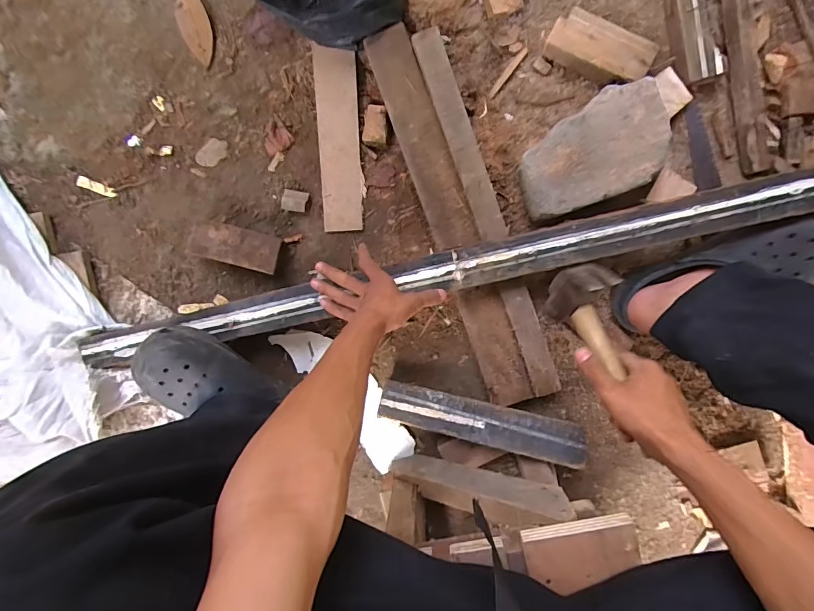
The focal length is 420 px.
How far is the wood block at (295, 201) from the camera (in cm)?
64.0
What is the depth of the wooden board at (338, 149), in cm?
62.9
